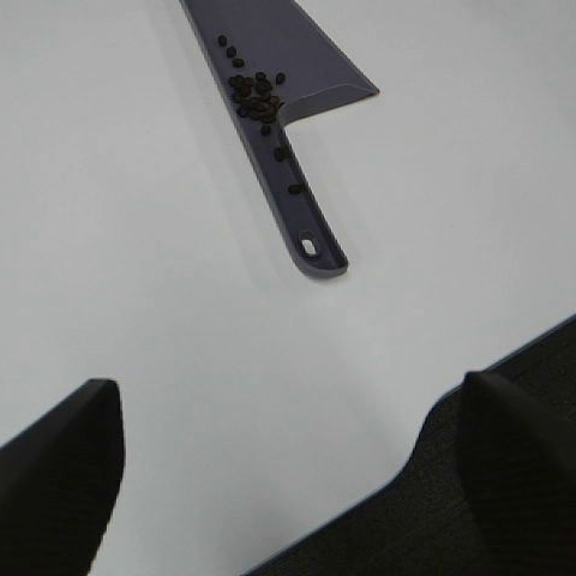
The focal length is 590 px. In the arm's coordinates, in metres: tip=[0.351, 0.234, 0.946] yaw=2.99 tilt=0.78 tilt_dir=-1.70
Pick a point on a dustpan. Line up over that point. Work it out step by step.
Dustpan: pixel (289, 60)
Where the gripper would land: (284, 487)
Gap right in the picture ≈ 0.002 m
Gap up in the picture ≈ 0.308 m
Picture right, in the arm's axes = (cos(yaw), sin(yaw)) = (cos(2.99), sin(2.99)) = (-0.989, 0.151)
Picture up, in the arm's axes = (-sin(yaw), cos(yaw)) = (-0.151, -0.989)
Move = gap right × picture right + gap up × picture up = 0.002 × (-0.989, 0.151) + 0.308 × (-0.151, -0.989) = (-0.048, -0.304) m
New position = tip + move = (0.351, 0.234) + (-0.048, -0.304) = (0.303, -0.070) m
Length of the move = √((-0.048)² + (-0.304)²) = 0.308 m
Lined up to begin with (within 0.02 m)? 0.308 ≥ 0.02, so no
